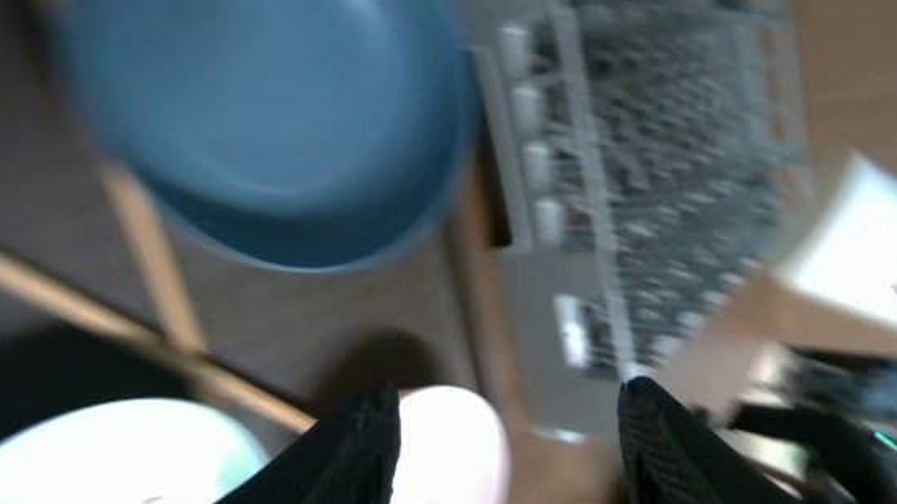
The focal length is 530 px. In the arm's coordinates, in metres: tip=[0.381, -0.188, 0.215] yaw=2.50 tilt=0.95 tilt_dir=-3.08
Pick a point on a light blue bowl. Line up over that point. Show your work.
Light blue bowl: pixel (268, 64)
Spot straight below the gripper: (162, 319)
Gap right in the picture ≈ 0.041 m
Gap up in the picture ≈ 0.136 m
Picture right, in the arm's axes = (cos(yaw), sin(yaw)) = (cos(2.50), sin(2.50)) = (-0.801, 0.598)
Picture up, in the arm's axes = (-sin(yaw), cos(yaw)) = (-0.598, -0.801)
Move = gap right × picture right + gap up × picture up = 0.041 × (-0.801, 0.598) + 0.136 × (-0.598, -0.801) = (-0.114, -0.084) m
Goal = tip + move = (0.381, -0.188) + (-0.114, -0.084) = (0.267, -0.272) m
Length of the move = √((-0.114)² + (-0.084)²) = 0.142 m
Already lined up (within 0.02 m)? 0.142 ≥ 0.02, so no
